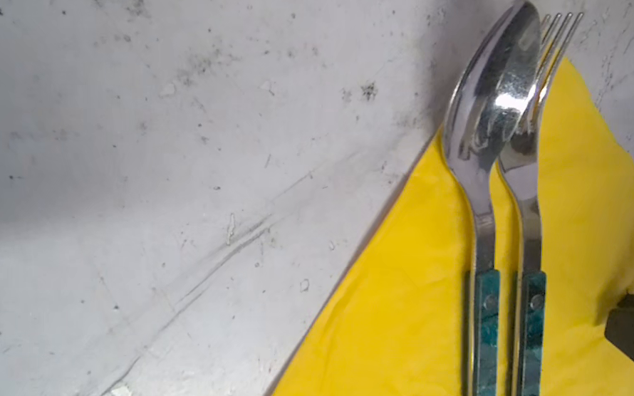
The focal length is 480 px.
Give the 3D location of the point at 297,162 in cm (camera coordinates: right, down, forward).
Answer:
(-0.9, -1.2, 17.6)

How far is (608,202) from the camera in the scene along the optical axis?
0.267 metres

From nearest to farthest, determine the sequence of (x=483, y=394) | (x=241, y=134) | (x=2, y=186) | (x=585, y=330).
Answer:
(x=2, y=186) < (x=241, y=134) < (x=483, y=394) < (x=585, y=330)

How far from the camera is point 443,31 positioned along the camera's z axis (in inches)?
8.01

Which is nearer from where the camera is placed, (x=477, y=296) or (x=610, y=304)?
(x=477, y=296)

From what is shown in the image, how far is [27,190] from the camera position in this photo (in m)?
0.130

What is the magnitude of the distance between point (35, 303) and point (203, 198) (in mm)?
61

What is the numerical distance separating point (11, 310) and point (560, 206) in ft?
0.775

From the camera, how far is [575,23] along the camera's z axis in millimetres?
236

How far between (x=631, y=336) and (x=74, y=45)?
0.272 metres

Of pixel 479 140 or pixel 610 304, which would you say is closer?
pixel 479 140

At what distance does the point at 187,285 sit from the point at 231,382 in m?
0.040

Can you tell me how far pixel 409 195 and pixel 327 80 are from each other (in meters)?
0.056

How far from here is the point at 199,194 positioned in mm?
159

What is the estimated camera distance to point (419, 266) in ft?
0.686

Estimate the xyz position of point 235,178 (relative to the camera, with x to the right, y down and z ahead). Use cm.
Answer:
(-2.9, -0.6, 16.5)

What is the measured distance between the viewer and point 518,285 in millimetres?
231

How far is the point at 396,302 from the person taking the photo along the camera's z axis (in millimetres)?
205

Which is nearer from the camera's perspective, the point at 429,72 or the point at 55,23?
the point at 55,23

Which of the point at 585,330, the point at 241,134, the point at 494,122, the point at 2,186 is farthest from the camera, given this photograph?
the point at 585,330

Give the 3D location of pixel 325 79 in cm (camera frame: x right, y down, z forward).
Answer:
(0.1, -4.0, 17.8)

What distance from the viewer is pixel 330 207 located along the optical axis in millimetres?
186

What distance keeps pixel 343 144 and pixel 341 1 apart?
0.048 metres
